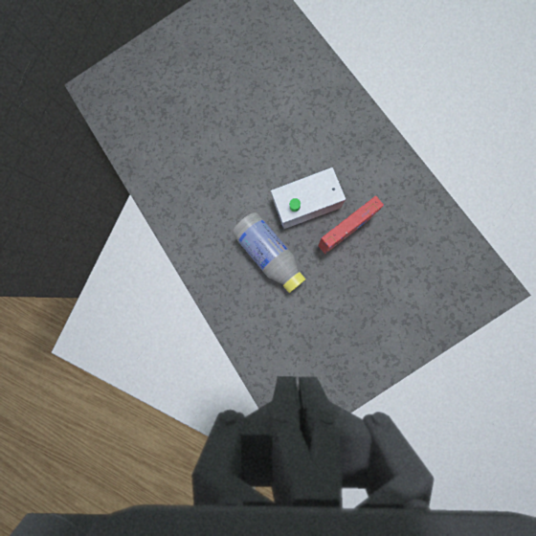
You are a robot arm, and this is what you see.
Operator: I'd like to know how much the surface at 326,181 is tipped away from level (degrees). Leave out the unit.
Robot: 0
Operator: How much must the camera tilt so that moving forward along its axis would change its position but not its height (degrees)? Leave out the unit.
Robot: 82
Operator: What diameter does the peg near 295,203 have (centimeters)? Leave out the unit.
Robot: 1.6
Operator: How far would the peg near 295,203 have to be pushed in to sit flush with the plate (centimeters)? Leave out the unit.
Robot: 1.3
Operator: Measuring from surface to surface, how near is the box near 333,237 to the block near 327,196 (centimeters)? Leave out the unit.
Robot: 2.3
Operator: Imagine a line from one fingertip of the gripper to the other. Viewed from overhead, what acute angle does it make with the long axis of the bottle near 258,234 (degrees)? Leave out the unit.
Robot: 50
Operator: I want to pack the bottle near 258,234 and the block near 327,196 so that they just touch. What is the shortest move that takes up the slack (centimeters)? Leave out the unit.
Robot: 1.7
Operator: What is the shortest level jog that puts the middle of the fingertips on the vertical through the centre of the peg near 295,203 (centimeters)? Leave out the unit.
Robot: 16.8
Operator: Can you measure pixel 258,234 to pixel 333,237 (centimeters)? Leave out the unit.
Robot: 9.9
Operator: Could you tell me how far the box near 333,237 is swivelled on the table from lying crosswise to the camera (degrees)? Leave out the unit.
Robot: 37
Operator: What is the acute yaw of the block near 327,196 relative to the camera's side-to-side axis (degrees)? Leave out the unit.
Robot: 20
